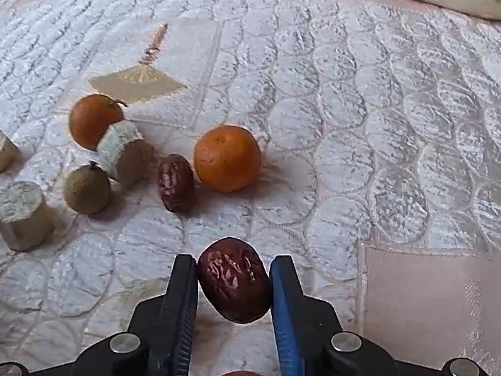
Estimate the camera's range to the small orange near [227, 155].
=> Seen from the camera, the small orange near [227, 155] lies at a depth of 177 millimetres.
Width across the small orange near [227, 155], please.
=> The breadth of the small orange near [227, 155] is about 31 millimetres.
